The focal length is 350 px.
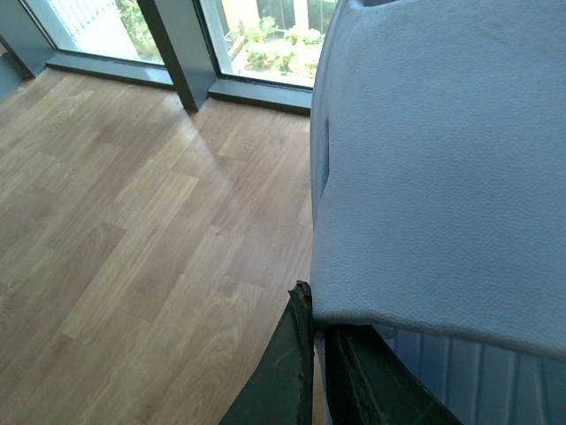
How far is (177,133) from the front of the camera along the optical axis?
1.201 metres

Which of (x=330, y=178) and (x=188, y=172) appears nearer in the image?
(x=330, y=178)

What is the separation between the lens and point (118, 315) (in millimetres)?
829

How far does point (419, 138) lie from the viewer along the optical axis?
0.075m

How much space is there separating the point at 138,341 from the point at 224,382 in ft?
0.753

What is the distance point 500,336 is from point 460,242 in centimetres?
1.7

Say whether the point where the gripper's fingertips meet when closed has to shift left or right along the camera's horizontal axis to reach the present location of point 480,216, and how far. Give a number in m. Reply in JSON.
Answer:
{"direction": "right", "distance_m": 0.029}

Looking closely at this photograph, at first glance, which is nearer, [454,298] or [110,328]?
[454,298]

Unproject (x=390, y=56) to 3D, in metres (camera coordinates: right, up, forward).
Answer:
(0.027, 0.040, 0.087)

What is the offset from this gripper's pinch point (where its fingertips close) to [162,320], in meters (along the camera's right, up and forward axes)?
(-0.283, -0.214, 0.703)

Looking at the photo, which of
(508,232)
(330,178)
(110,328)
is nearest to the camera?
(508,232)

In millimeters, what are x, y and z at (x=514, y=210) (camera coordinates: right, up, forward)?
(43, 1, 64)

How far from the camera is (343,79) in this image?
9.5 cm

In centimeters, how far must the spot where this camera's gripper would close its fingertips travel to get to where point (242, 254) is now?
78.1

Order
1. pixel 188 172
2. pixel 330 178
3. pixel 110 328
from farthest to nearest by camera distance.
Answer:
1. pixel 188 172
2. pixel 110 328
3. pixel 330 178

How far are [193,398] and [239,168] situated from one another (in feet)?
2.049

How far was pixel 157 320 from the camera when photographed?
805 mm

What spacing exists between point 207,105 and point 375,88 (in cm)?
127.9

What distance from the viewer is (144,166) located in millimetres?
1123

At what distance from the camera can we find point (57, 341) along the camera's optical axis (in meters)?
0.819

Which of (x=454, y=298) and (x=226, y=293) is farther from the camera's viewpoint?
(x=226, y=293)

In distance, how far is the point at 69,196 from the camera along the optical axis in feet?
3.577

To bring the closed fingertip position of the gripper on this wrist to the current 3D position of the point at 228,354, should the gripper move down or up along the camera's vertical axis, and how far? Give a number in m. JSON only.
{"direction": "down", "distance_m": 0.265}

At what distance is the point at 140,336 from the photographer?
2.597ft

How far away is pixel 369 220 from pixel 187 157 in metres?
1.107

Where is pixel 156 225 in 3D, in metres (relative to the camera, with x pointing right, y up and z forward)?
(-0.344, -0.023, 0.968)
